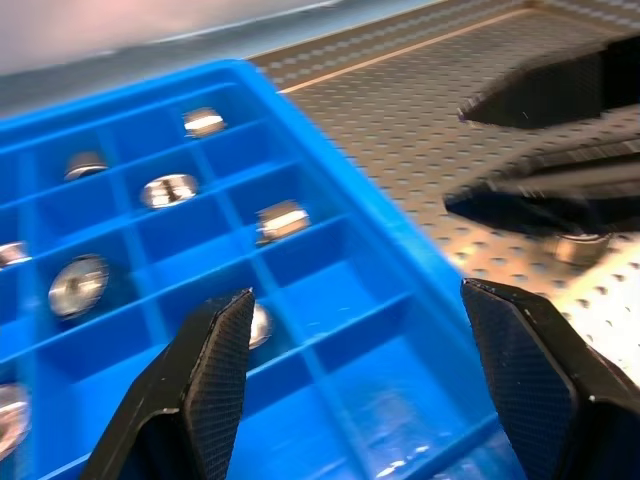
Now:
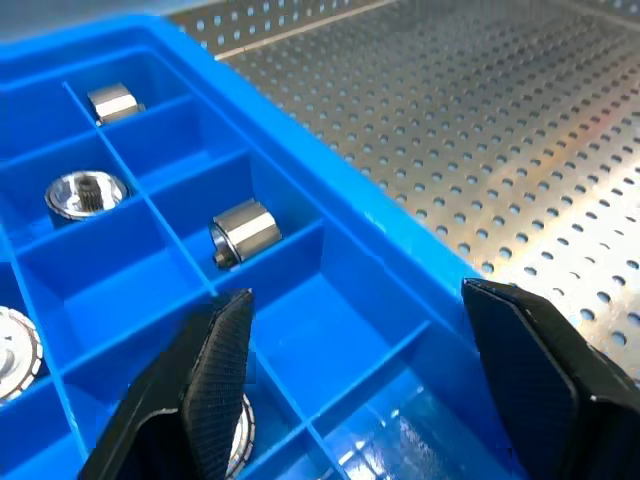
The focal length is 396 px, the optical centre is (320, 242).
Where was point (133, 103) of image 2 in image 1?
[220, 120]
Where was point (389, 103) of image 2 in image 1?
[428, 126]
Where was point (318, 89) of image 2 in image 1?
[368, 114]
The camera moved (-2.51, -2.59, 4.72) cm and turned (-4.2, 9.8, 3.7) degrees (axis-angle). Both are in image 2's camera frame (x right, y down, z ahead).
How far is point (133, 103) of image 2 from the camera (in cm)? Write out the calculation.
In image 1: (220, 120)
Lens distortion: small
Corrected for the turn = (220, 120) rotated by (4.2, -9.8, -3.7) degrees = (131, 88)
Disparity in y = 88 - 103 = -15 px
Pixels from centre = 88 - 242 = -154 px
Depth = (focal length * move down - pixels from centre * move ahead) / disparity = (396 * (-2.59) - (-154) * 4.72) / (-15) = (-1025.64 - (-726.88)) / (-15) = -298.76 / (-15) = 19.9 cm
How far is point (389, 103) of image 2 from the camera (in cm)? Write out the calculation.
In image 1: (428, 126)
Lens distortion: small
Corrected for the turn = (428, 126) rotated by (4.2, -9.8, -3.7) degrees = (351, 93)
Disparity in x = 351 - 389 = -38 px
Pixels from centre = 351 - 320 = 31 px
Depth = (focal length * move right - pixels from centre * move ahead) / disparity = (396 * (-2.51) - 31 * 4.72) / (-38) = (-993.96 - 146.32) / (-38) = -1140.28 / (-38) = 30.0 cm
